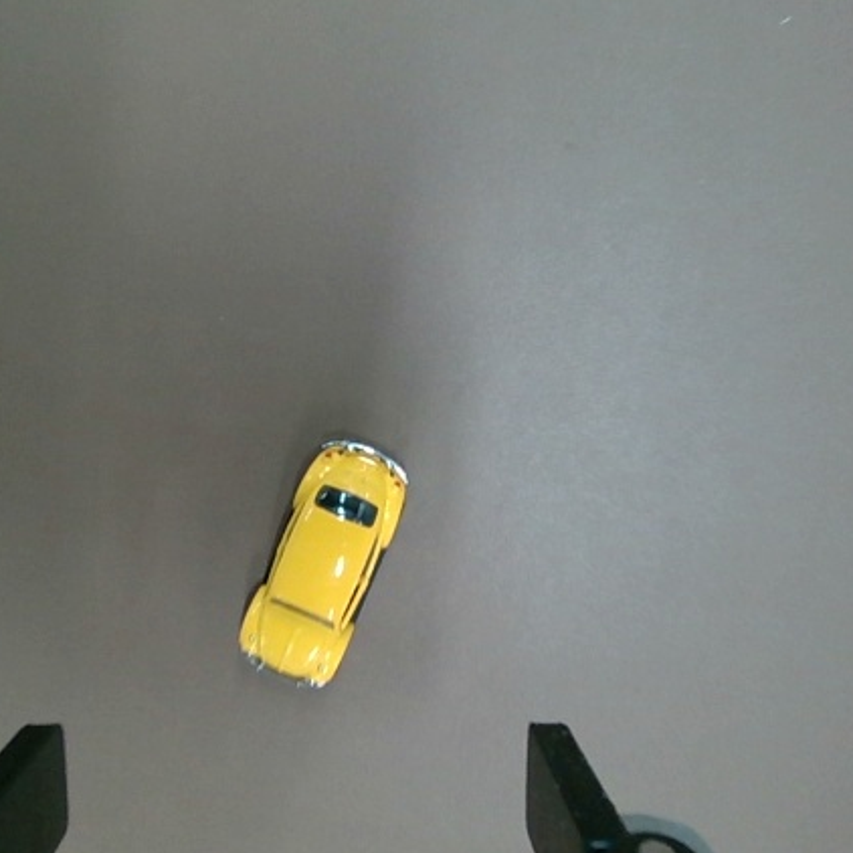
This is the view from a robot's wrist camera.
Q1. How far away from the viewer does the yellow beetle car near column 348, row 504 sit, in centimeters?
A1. 32.4 cm

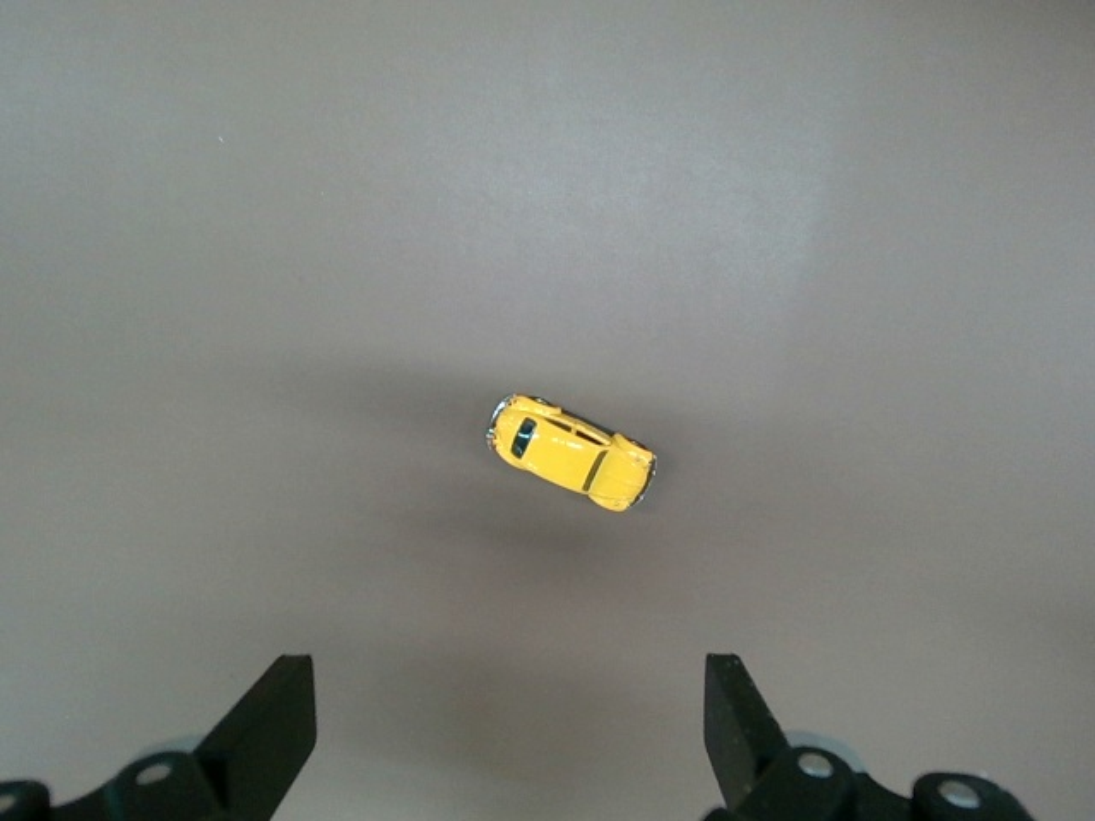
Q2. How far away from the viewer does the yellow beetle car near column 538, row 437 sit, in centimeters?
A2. 40.6 cm

